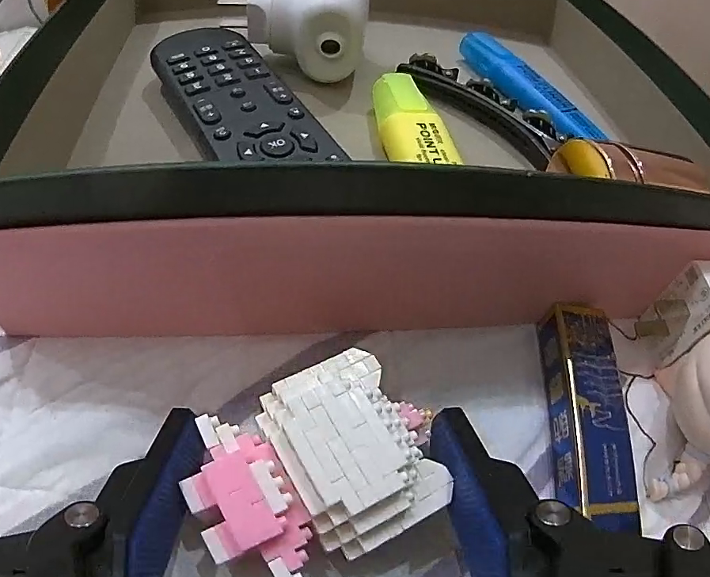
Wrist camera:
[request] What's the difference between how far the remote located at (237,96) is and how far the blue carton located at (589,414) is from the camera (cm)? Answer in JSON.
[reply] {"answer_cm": 4.9}
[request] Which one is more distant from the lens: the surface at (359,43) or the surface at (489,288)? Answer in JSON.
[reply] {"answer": "surface at (359,43)"}
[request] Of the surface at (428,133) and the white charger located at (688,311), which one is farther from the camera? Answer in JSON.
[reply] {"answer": "surface at (428,133)"}
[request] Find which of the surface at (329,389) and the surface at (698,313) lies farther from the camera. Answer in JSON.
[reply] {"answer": "surface at (698,313)"}
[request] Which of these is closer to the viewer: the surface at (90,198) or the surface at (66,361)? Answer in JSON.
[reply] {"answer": "surface at (90,198)"}
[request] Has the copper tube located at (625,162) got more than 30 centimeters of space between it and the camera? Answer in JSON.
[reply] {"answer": false}
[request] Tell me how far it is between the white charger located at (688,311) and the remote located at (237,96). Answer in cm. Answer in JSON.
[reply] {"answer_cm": 17.7}
